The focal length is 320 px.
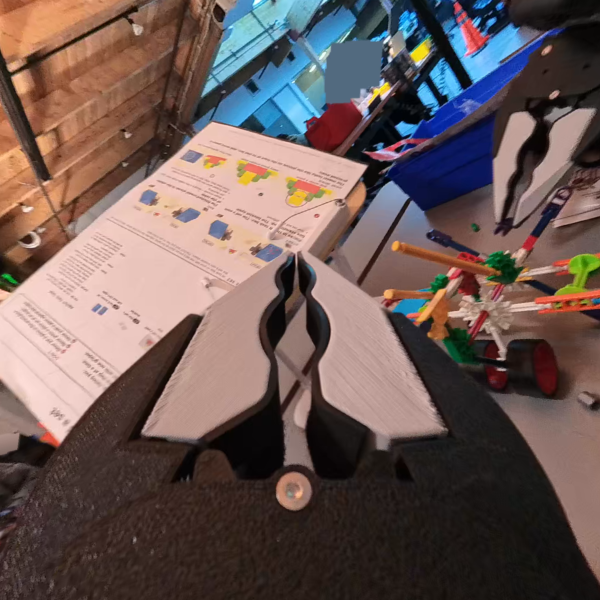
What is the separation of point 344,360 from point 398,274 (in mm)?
466

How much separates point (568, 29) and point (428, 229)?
0.305 metres

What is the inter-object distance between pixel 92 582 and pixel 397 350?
0.231 feet

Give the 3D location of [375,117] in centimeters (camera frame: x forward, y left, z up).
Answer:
(267.8, -65.7, 158.3)

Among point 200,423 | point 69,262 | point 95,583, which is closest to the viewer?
point 95,583

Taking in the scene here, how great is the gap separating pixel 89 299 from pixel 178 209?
15.2 centimetres

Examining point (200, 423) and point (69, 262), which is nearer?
point (200, 423)

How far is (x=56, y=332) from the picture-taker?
342mm

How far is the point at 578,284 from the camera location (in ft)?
0.689

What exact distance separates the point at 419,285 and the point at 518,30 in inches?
71.77

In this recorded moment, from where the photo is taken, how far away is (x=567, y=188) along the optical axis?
0.225m

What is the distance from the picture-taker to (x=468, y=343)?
0.222 meters

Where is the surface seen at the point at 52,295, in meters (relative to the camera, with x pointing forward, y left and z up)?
(0.370, 0.287, 0.006)

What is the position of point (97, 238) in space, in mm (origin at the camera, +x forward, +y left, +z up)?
(408, 262, 81)

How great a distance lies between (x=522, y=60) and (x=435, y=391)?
2.277 ft

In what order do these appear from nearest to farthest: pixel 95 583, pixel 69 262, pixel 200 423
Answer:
pixel 95 583, pixel 200 423, pixel 69 262

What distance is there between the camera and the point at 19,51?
2.687m

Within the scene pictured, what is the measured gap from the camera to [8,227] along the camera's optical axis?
4934 mm

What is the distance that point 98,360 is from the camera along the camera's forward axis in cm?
31.9

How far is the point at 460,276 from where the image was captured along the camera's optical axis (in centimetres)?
22.9

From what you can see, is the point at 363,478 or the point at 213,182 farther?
the point at 213,182

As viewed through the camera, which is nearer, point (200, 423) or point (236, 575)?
point (236, 575)

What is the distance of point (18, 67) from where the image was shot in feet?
10.015
